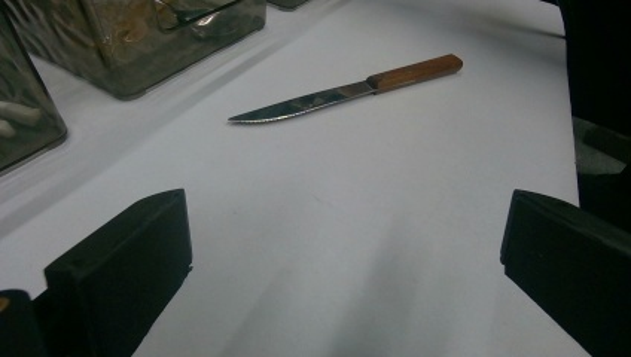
the spot at pixel (283, 27) depth from viewpoint - 11.5 in
the spot at pixel (490, 142) depth from viewpoint - 8.7 in
the spot at pixel (253, 57) depth from viewpoint - 9.9 in
the spot at pixel (439, 235) depth from viewpoint - 6.5 in
the spot at pixel (113, 213) depth from viewpoint - 5.8 in
the spot at pixel (14, 103) depth from viewpoint - 5.7 in
the spot at pixel (380, 177) depth estimate - 7.3 in
